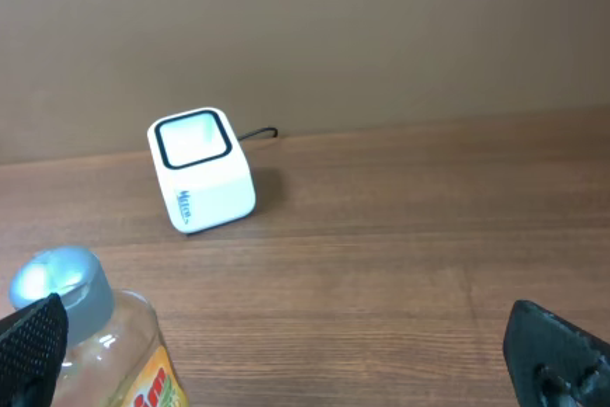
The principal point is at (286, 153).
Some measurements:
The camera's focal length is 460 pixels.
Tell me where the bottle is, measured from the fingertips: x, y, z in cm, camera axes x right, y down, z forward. (-6.3, 4.7, 7.4)
